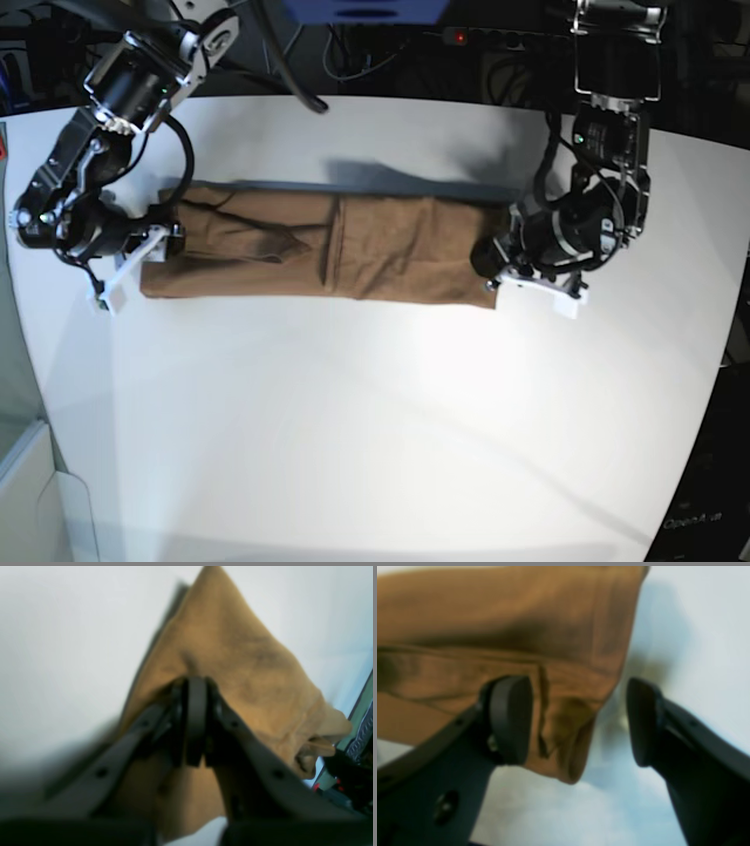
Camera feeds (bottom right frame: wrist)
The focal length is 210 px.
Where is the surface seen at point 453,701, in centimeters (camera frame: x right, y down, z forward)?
(-7.5, -0.3, 15.3)

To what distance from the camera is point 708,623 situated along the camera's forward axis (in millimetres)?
121

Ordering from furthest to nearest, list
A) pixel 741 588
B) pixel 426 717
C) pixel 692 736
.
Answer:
1. pixel 426 717
2. pixel 741 588
3. pixel 692 736

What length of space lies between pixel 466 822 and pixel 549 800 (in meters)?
0.118

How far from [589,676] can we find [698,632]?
7.2 centimetres

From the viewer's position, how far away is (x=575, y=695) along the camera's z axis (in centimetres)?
13.0

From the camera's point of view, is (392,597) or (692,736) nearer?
(692,736)

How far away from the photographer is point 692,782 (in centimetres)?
6.5

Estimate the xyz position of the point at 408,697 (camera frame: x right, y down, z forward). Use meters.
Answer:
(-0.112, -0.007, 0.161)

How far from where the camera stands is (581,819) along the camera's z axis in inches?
7.29

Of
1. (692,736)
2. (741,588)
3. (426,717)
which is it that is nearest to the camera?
(692,736)

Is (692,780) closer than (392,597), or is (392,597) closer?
(692,780)

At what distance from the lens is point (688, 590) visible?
0.120 metres

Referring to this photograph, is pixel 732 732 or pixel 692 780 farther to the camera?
pixel 732 732

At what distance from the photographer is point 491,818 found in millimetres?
212

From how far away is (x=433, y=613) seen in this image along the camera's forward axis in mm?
146

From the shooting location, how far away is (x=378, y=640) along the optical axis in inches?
5.88

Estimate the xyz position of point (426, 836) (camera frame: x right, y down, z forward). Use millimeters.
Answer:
(-38, 36, 61)

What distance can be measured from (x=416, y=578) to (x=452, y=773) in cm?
14.3

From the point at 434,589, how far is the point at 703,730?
174mm

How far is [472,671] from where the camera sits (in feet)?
0.469

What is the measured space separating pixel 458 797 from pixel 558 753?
0.074 meters

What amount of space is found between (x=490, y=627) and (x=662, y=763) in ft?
0.417
